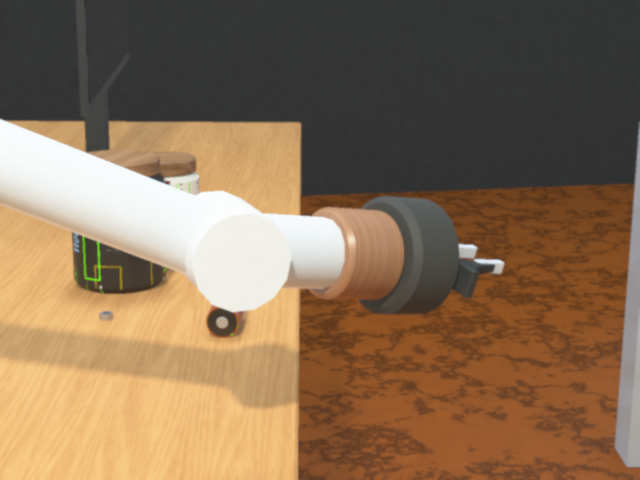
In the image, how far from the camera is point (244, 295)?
0.645 m

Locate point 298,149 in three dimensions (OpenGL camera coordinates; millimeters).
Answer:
(-32, 135, -1727)

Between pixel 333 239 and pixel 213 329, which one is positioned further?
pixel 213 329

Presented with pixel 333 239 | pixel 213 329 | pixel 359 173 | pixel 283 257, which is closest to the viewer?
pixel 283 257

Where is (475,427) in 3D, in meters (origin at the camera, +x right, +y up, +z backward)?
(0.332, -0.401, -2.470)

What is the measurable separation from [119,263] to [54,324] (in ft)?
0.304

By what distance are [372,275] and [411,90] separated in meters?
4.087

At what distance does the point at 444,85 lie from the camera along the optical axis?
474.9 centimetres

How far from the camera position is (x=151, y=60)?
447.5 centimetres

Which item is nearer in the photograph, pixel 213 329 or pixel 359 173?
pixel 213 329

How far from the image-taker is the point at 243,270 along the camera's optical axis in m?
0.641

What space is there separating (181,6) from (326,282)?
12.800 feet

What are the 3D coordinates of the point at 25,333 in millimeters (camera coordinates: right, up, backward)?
(-230, -73, -903)

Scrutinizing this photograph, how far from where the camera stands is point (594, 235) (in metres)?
4.126

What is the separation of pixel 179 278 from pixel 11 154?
0.445 meters

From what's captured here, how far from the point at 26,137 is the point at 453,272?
27.4 cm

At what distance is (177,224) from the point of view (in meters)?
0.639

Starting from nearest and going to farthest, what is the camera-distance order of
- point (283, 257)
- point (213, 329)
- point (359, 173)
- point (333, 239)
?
point (283, 257) → point (333, 239) → point (213, 329) → point (359, 173)

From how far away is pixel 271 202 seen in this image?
1.370 metres

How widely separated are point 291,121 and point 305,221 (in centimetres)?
399.1

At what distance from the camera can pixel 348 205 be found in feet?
14.996

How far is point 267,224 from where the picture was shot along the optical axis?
63.9 centimetres

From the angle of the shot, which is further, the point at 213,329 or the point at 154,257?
the point at 213,329
